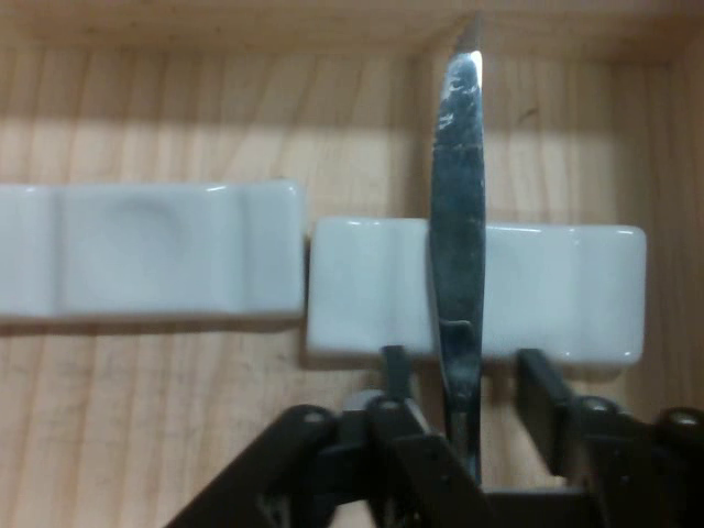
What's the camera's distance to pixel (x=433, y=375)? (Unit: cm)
22.0 centimeters.
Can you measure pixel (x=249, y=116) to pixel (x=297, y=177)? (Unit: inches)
1.2 inches.
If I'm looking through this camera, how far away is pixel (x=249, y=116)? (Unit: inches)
9.7 inches.
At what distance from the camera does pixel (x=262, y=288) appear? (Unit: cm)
21.4 centimeters.
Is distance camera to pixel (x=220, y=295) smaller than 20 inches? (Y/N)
Y.
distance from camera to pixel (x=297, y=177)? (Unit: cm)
24.0 centimeters.
